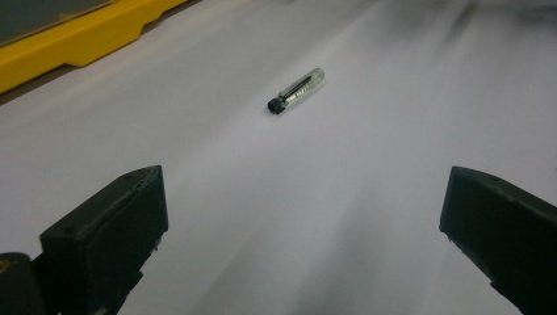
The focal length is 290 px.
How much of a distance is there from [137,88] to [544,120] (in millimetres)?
292

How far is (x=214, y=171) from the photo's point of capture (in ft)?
0.524

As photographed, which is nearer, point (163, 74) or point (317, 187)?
point (317, 187)

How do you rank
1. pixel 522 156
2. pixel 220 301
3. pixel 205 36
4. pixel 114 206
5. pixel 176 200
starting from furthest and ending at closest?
pixel 205 36
pixel 522 156
pixel 176 200
pixel 220 301
pixel 114 206

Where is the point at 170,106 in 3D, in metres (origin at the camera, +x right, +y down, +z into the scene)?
(-0.071, -0.033, 0.187)

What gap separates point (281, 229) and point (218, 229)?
31 millimetres

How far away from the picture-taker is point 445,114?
202 mm

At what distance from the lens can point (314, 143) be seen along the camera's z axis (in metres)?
0.177

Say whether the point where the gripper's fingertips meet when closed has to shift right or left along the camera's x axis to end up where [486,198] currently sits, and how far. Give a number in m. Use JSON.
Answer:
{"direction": "right", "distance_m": 0.045}

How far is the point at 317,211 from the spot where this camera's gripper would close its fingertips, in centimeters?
4.3

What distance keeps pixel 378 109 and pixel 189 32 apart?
0.168 m

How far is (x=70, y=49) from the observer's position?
189mm

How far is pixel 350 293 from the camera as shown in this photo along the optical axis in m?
0.127

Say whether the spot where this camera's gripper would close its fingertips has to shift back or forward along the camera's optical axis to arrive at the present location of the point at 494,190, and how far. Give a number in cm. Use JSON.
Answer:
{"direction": "back", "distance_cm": 4.1}

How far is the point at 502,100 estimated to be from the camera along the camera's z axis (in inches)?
8.53

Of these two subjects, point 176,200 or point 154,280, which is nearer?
point 154,280

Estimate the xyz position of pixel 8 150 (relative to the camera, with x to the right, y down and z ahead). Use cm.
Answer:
(-15.1, -0.4, 15.8)

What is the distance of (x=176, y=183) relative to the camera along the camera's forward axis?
154 mm

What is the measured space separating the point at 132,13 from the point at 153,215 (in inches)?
7.79

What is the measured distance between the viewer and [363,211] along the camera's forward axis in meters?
0.151

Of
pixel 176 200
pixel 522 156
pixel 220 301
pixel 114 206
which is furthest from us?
pixel 522 156

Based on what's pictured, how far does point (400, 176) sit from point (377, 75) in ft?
0.310

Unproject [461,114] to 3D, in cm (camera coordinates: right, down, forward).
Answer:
(13.1, -3.1, 20.3)

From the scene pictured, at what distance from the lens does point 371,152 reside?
176 millimetres

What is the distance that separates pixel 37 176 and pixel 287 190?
0.436 ft

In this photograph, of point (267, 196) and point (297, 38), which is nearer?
point (267, 196)

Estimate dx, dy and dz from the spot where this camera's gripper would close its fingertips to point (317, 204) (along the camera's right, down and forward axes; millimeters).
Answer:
(11, 17, 39)
